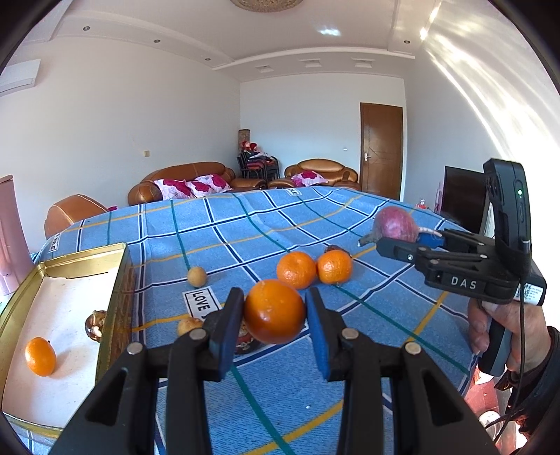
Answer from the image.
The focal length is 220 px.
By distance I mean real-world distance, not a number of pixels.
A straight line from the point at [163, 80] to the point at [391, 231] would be 3.6 meters long.
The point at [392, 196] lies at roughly 3.8 meters from the camera.
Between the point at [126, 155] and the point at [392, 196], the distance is 4.6 meters.
